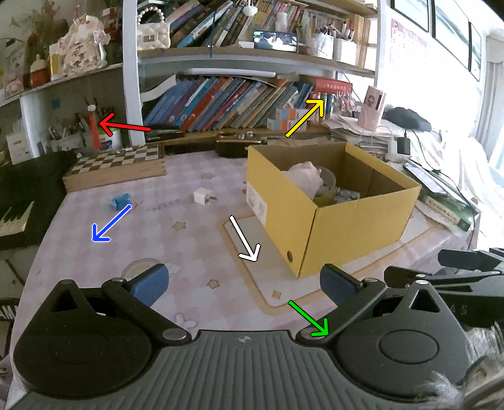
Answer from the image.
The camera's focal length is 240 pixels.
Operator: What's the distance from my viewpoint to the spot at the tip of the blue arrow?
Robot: 356 mm
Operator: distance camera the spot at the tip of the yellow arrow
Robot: 851 mm
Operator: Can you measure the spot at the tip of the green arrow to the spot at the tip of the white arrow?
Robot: 284 mm
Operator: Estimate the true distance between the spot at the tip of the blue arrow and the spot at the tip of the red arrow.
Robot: 553 mm
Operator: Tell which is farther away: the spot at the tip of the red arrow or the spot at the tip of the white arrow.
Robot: The spot at the tip of the red arrow
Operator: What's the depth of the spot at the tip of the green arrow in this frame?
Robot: 59 mm
